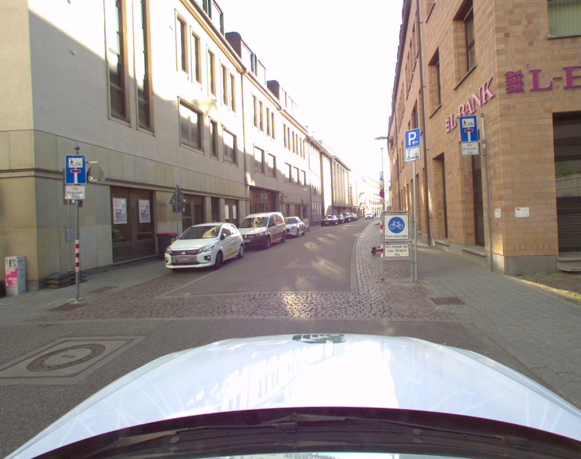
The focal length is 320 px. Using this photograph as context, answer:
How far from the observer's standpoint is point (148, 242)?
42.6 feet

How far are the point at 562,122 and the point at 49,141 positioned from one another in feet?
41.8

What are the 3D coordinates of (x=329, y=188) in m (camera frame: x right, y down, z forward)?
(7.01, -7.16, 55.67)

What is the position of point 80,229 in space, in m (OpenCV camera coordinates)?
(-6.02, -0.04, 9.75)

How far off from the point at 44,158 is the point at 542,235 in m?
12.3

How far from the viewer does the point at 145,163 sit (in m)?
12.5

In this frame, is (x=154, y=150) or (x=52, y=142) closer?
(x=52, y=142)

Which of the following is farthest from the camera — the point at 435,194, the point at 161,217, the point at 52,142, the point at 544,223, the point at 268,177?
the point at 268,177

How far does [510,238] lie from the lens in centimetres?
688

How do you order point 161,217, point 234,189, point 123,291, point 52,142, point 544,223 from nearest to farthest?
point 544,223, point 123,291, point 52,142, point 161,217, point 234,189

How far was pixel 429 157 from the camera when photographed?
1277 cm

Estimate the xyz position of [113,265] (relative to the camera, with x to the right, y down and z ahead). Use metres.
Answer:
(-5.70, 1.13, 10.91)

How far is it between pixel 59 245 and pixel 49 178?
1.75 meters

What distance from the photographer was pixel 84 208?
32.2 ft

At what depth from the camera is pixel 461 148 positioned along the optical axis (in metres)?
7.36

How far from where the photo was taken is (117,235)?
37.5 feet

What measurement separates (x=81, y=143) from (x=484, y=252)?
460 inches

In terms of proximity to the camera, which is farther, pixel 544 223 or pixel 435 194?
pixel 435 194

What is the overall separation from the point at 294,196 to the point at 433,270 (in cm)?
2797

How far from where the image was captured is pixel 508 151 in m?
6.77

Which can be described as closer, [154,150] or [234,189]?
[154,150]

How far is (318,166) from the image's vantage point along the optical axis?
1888 inches

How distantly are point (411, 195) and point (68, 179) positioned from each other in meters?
18.6
